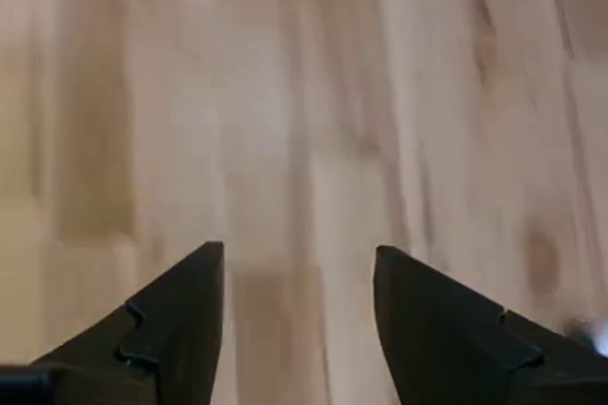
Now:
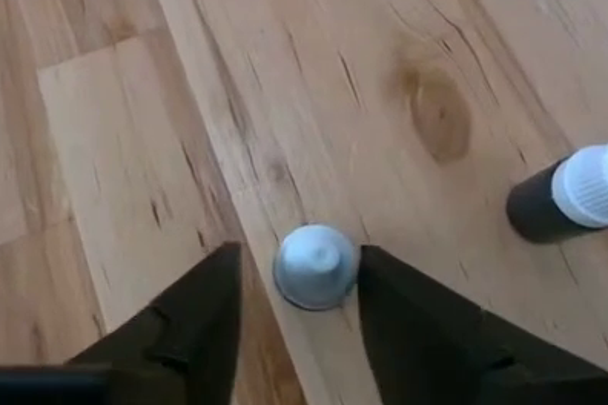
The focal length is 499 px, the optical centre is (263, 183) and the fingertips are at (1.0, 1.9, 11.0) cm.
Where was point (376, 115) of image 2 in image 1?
[508, 256]
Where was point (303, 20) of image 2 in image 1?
[482, 185]
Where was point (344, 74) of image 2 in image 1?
[498, 225]
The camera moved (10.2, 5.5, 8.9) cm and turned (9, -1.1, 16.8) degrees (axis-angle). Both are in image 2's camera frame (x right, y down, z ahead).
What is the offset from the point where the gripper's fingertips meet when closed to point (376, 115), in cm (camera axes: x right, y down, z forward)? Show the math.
Match in image 1: (508, 256)
Lens distortion: small
Without the rotation = (508, 256) rotated by (-9, 1.1, -16.8) degrees = (549, 259)
Disparity in x = 549 - 376 = 173 px
Pixels from centre = 549 - 263 = 286 px
Depth = (focal length · move right - pixels from centre · move ahead) / disparity = (499 · 10.2 - 286 · 8.9) / 173 = (5089.8 - 2545.4) / 173 = 2544.4 / 173 = 14.7 cm
Right of the camera = (x - centre x) · depth / focal length = (376 - 263) · 14.7 / 499 = 3.3 cm
Down from the camera = (y - centre y) · depth / focal length = (115 - 183) · 14.7 / 499 = -2.0 cm
Offset = (right, down, depth) - fingertips = (3.3, -2.0, 14.7) - (1.0, 1.9, 11.0) = (2.3, -3.9, 3.7) cm
If I closed now, would that point be between the fingertips? no
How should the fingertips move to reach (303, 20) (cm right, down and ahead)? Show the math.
Match in image 1: (482, 185)
Lens distortion: small
Without the rotation = (482, 185) rotated by (-9, 1.1, -16.8) degrees = (497, 197)
Disparity in x = 497 - 303 = 194 px
Pixels from centre = 497 - 263 = 234 px
Depth = (focal length · move right - pixels from centre · move ahead) / disparity = (499 · 10.2 - 234 · 8.9) / 194 = (5089.8 - 2082.6) / 194 = 3007.2 / 194 = 15.5 cm
Right of the camera = (x - centre x) · depth / focal length = (303 - 263) · 15.5 / 499 = 1.2 cm
Down from the camera = (y - centre y) · depth / focal length = (20 - 183) · 15.5 / 499 = -5.1 cm
Offset = (right, down, depth) - fingertips = (1.2, -5.1, 15.5) - (1.0, 1.9, 11.0) = (0.2, -7.0, 4.5) cm
If I closed now, would that point be between the fingertips? no
